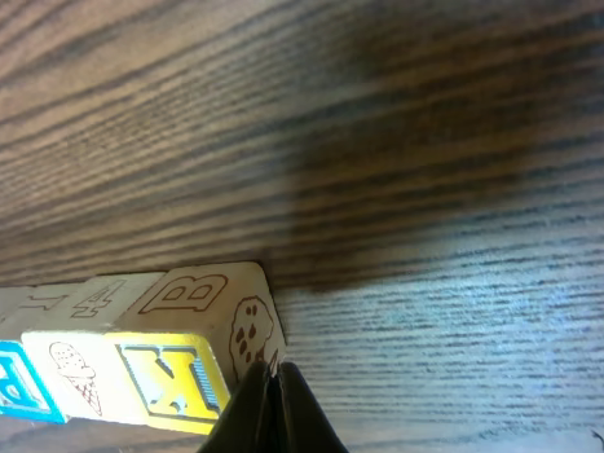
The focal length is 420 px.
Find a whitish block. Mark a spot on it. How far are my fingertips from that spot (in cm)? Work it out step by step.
Where the fingertips would meet: at (269, 385), depth ≈ 9.5 cm
Whitish block: at (76, 361), depth ≈ 10.5 cm
Ahead = object depth - fingertip depth = 10.5 - 9.5 = 1.0 cm
Right of the fingertips ≈ -4.9 cm
Down from the fingertips ≈ -0.2 cm
Total distance = sqrt(ahead^2 + right^2 + down^2) = sqrt(1.0^2 + (-4.9)^2 + (-0.2)^2) = 5.0 cm
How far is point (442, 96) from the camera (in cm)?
8.1
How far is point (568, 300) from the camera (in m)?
0.090
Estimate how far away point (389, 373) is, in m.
0.115
